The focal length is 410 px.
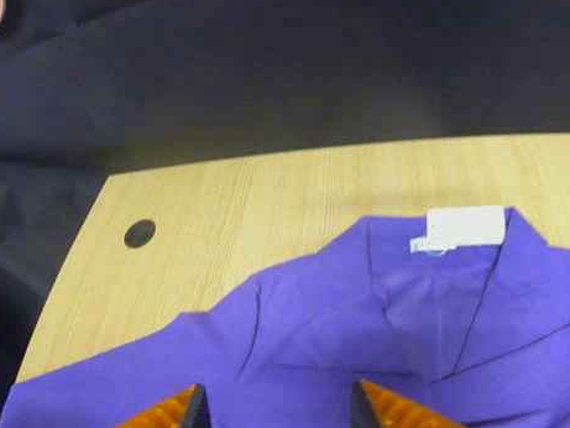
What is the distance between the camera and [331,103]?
0.470m

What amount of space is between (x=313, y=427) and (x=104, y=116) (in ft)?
1.644

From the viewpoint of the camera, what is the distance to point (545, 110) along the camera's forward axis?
411mm

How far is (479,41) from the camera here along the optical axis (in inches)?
13.14

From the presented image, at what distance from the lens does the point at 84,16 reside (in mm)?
330

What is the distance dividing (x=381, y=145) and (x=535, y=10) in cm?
31.1

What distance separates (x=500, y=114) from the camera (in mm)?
437

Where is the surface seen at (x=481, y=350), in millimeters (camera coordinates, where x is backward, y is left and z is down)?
(-323, -188, 144)

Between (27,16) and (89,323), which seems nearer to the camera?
(27,16)

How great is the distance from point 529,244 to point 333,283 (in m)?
0.225

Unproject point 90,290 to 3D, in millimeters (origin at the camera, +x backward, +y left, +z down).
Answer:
(-521, 282, 125)

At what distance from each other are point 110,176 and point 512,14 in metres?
0.691

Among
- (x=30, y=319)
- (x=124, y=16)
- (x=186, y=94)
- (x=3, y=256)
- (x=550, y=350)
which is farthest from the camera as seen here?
(x=30, y=319)

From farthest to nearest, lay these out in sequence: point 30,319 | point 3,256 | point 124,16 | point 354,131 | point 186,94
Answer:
point 30,319 → point 3,256 → point 354,131 → point 186,94 → point 124,16

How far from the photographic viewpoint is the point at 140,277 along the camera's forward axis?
0.513 m

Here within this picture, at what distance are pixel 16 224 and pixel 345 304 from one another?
2.292 ft

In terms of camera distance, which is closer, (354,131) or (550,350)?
(550,350)

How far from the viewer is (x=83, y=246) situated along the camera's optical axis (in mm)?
591

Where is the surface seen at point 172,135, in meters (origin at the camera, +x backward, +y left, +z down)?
(-0.545, 0.160, -0.129)

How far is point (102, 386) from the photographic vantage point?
0.394 metres

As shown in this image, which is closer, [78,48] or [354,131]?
[78,48]

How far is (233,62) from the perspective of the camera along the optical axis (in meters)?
0.403

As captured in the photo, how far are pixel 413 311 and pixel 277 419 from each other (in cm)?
17.9
